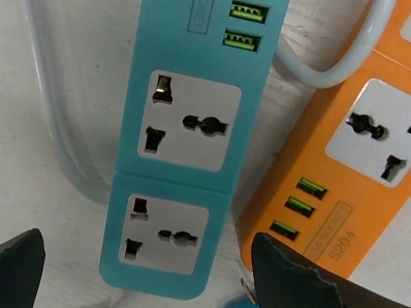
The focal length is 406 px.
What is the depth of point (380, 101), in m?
0.155
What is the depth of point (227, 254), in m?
0.217
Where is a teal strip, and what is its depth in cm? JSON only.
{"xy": [183, 150], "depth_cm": 15.5}
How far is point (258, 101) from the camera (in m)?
0.147
